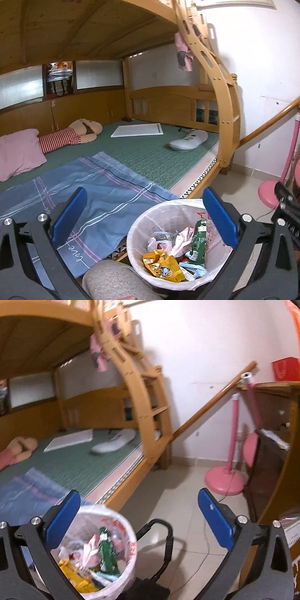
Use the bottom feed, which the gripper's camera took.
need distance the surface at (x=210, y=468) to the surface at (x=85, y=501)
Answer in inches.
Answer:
about 46.6 in
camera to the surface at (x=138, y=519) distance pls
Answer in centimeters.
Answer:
about 82.4 cm
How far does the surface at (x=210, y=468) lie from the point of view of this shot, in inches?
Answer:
about 51.6 in
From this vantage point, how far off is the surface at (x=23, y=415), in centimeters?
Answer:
about 115.8 cm
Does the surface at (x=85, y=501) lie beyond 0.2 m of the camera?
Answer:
yes
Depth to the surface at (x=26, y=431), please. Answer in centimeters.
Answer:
about 121.9 cm
